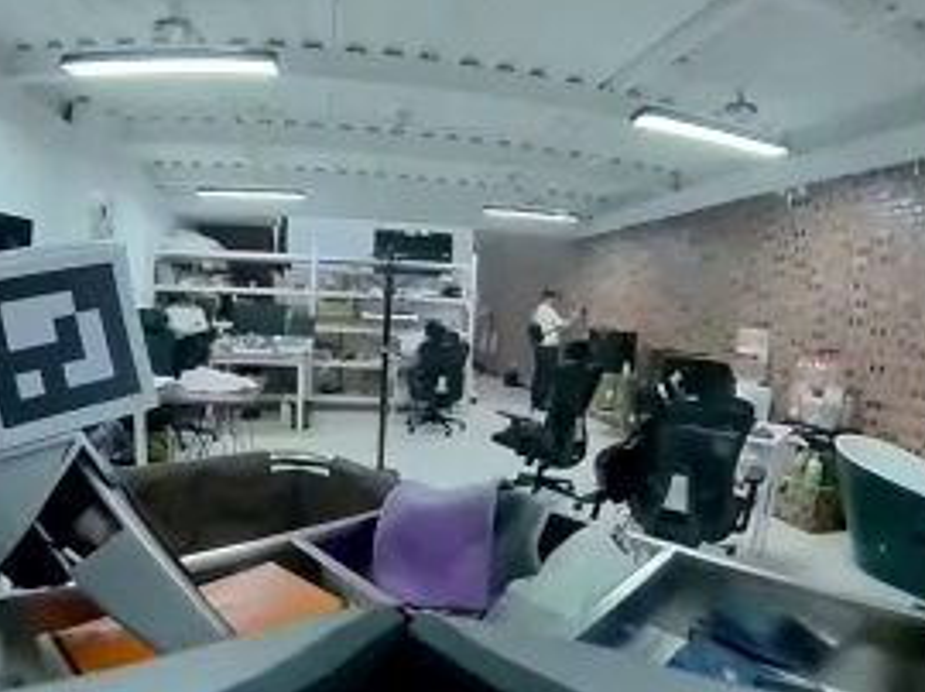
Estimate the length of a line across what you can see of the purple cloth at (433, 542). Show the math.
Real span: about 9.2 cm
Edges: (376, 539), (492, 547)
Span in pixels = sqrt((492 - 376)^2 + (547 - 539)^2) = 116 px
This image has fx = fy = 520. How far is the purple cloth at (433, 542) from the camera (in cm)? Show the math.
Distance from the camera = focal length * real span / span in pixels = 520 * 9.2 / 116 = 41.2 cm
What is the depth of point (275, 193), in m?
4.372
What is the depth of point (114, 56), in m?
2.204
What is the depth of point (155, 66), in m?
2.272
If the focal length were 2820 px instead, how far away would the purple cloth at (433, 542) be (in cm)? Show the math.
Distance from the camera = focal length * real span / span in pixels = 2820 * 9.2 / 116 = 223.7 cm
